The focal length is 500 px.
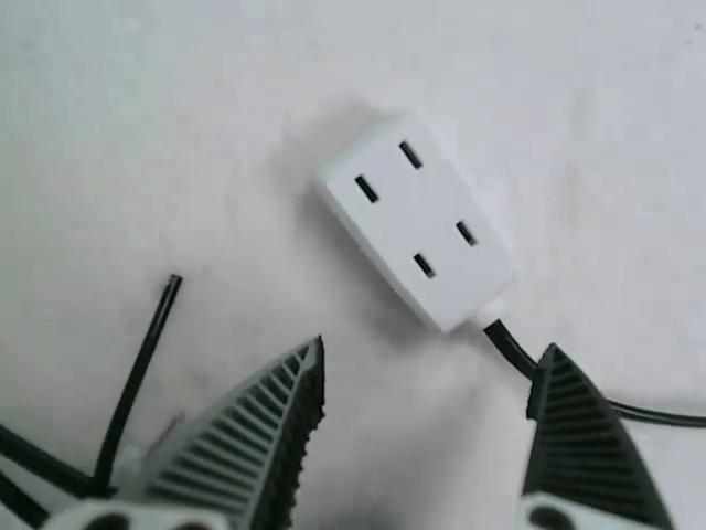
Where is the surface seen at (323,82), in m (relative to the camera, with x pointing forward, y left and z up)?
(0.109, 0.004, 0.038)

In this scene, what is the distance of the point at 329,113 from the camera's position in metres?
0.110

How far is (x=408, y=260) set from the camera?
0.353ft

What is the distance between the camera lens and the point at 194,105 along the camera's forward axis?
0.110 meters

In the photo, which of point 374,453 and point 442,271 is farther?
point 374,453

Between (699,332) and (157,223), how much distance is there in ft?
0.444

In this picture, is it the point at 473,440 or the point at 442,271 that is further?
the point at 473,440

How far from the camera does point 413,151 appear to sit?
10.4 centimetres

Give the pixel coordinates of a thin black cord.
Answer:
[138, 377]

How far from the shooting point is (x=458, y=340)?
12.6cm

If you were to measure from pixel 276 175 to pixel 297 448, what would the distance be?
5.9 cm

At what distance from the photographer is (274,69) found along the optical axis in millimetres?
108

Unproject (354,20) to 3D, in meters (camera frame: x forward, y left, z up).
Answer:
(0.105, -0.003, 0.050)

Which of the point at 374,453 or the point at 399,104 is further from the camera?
the point at 374,453

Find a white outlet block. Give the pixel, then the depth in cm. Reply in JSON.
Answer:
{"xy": [414, 221], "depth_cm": 10.6}

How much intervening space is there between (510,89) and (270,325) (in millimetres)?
77

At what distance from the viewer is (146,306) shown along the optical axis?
0.120 m

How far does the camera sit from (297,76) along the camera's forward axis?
0.108 metres

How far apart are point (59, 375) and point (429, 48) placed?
11.6 centimetres
